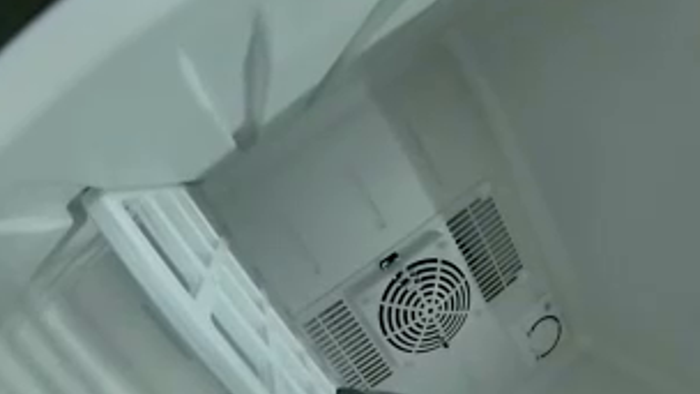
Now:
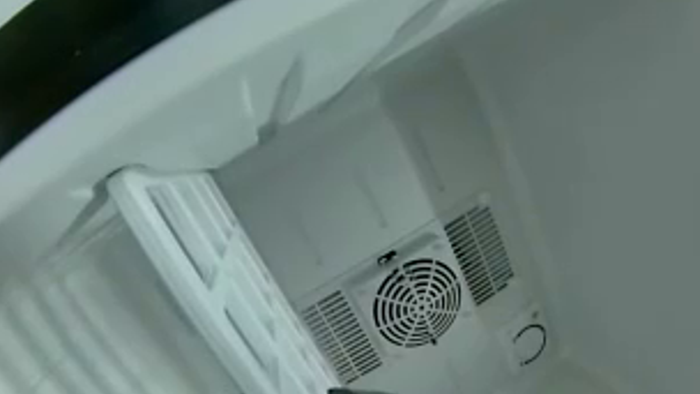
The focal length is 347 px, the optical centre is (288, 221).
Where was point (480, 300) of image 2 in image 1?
[490, 297]
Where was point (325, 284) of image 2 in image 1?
[326, 294]
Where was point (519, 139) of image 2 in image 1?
[518, 124]
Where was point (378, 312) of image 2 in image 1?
[384, 319]
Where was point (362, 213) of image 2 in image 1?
[359, 215]
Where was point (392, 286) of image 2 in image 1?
[397, 291]
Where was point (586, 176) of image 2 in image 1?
[593, 157]
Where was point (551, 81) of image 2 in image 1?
[549, 59]
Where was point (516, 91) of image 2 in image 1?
[512, 73]
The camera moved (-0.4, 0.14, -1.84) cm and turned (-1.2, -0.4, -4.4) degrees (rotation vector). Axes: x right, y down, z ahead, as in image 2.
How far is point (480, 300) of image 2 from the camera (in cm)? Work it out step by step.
In image 1: (490, 297)
Lens distortion: too large to triangulate
Depth by eye ≈ 29.8 cm
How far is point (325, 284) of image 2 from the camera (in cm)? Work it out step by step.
In image 1: (326, 294)
Lens distortion: small
Corrected for the turn = (326, 294) rotated by (1.2, 0.4, 4.4) degrees = (323, 289)
Shift in y = 289 - 284 = 5 px, too small to triangulate
Depth by eye ≈ 28.3 cm
